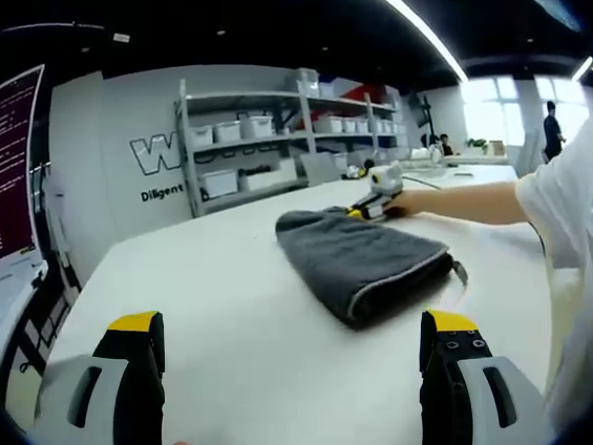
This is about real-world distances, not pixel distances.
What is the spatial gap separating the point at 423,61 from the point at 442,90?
62.12 inches

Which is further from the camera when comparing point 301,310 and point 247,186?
point 247,186

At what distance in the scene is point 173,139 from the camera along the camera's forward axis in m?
2.288

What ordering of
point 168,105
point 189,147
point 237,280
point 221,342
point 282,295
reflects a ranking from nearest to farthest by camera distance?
1. point 221,342
2. point 282,295
3. point 237,280
4. point 189,147
5. point 168,105

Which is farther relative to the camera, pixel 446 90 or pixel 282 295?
pixel 446 90

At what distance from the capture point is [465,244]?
0.306 meters

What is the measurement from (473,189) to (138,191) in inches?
111.22

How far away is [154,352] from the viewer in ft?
0.248

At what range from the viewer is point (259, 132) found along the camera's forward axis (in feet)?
7.602

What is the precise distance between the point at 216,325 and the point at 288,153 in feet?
10.616

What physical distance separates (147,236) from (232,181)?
1.706 meters

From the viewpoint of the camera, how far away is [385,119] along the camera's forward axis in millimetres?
4580

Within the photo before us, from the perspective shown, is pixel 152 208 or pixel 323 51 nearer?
pixel 152 208

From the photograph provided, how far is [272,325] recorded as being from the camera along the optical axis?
22.8cm

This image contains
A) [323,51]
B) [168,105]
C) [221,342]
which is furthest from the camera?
[323,51]

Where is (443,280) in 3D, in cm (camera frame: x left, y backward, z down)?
(-19.0, -23.6, 7.6)

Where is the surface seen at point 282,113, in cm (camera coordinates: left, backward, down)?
(20.5, -315.3, -167.8)

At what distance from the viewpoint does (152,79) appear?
6.406 ft

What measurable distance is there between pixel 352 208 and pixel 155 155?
8.401 feet

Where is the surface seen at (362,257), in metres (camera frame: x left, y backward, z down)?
(-0.088, -0.286, 0.047)

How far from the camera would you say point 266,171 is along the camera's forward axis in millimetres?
3091

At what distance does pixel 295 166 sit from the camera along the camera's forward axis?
2878mm

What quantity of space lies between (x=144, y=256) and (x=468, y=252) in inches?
30.37
